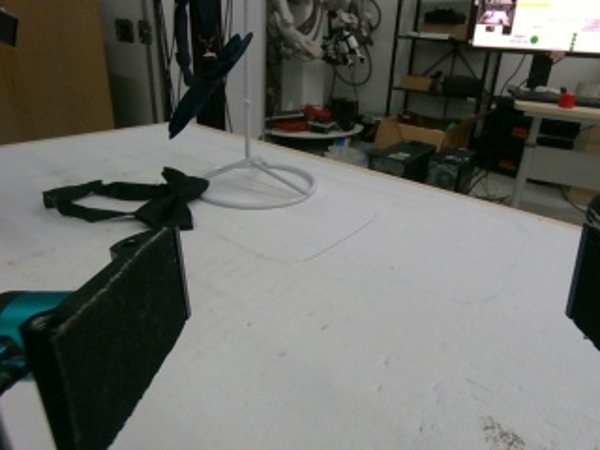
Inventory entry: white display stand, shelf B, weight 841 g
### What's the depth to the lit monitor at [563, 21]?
137 cm

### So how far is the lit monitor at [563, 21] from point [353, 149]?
175 cm

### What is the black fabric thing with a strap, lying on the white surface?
A bow tie

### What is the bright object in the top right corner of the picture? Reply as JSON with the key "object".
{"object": "monitor"}

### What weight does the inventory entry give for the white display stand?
The entry gives its weight as 841 g.

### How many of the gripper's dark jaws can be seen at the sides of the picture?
Two of the gripper's jaws can be seen.

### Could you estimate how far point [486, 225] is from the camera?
38 cm

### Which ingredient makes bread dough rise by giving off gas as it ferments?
Yeast

